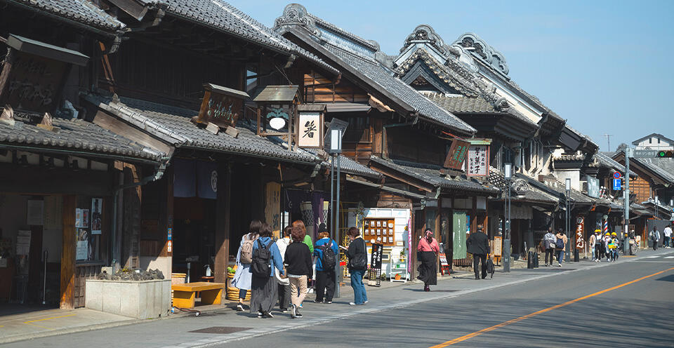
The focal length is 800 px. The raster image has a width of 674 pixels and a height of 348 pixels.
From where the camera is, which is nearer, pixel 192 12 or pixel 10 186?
pixel 10 186

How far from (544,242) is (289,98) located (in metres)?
23.0

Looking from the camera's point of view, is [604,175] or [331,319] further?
[604,175]

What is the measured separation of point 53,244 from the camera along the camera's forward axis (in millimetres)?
16844

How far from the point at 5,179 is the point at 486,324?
30.0 ft

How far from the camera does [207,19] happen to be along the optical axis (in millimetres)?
18453

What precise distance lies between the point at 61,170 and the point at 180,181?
365 cm

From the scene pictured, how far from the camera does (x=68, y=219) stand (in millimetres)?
15742

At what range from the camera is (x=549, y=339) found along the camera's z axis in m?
12.8

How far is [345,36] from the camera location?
35500mm

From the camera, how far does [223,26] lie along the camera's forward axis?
18891 millimetres

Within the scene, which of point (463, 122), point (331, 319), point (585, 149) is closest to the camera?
point (331, 319)

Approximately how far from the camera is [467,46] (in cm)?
5200

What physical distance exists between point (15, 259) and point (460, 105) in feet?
82.7

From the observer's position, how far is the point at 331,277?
20203mm

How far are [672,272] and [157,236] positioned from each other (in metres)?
23.1

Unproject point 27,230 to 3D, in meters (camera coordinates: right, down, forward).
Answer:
(-6.73, 1.23, 17.38)

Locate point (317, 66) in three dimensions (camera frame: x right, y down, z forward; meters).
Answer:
(-0.60, -3.35, 24.91)

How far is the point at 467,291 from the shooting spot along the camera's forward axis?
2398 centimetres

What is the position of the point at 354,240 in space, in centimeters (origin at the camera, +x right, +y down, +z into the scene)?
(45, 167, 2019)

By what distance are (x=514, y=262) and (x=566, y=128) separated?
1429cm

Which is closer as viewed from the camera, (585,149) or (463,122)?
(463,122)

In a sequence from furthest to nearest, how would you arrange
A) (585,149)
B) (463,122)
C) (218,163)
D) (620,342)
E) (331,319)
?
(585,149) > (463,122) > (218,163) > (331,319) > (620,342)
